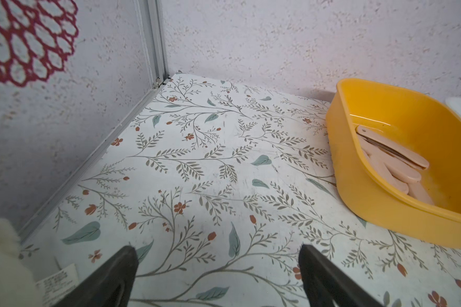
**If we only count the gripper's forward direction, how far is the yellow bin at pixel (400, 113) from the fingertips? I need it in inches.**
Roughly 10 in ahead of the tips.

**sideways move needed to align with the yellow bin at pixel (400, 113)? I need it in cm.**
It comes to 32 cm to the right.

